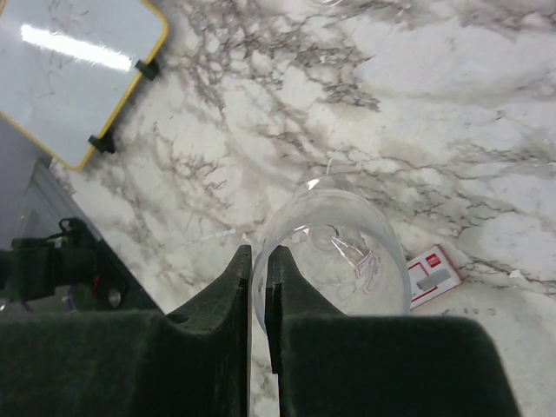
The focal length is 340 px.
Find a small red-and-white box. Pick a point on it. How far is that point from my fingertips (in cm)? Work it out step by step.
Where the fingertips would meet: at (263, 252), depth ≈ 14.9 cm
Small red-and-white box: at (433, 277), depth ≈ 29.4 cm
Forward = object depth − fingertip depth = 29.4 − 14.9 = 14.5 cm
Right of the fingertips ≈ 14.0 cm
Down from the fingertips ≈ 4.0 cm
Straight-line distance = √(forward² + right² + down²) = √(14.5² + 14.0² + 4.0²) = 20.5 cm
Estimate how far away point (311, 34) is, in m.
0.38
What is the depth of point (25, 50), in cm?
50.6
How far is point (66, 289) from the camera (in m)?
0.62
